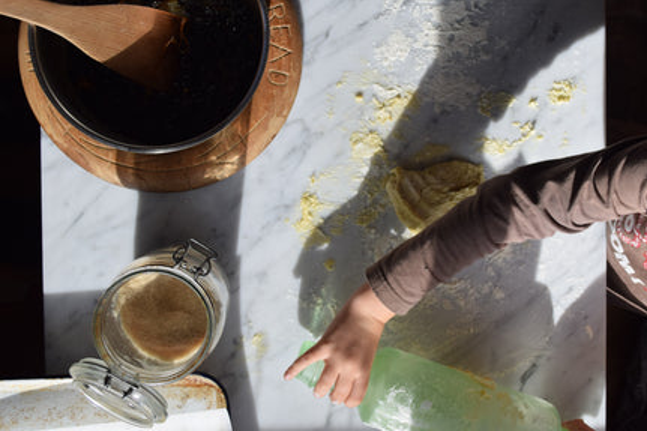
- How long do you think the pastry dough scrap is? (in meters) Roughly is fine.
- Approximately 0.10 m.
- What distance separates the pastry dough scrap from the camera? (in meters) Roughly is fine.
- Depth: 0.74 m.
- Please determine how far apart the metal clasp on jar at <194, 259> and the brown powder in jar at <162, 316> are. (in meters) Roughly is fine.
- About 0.06 m, straight-line.
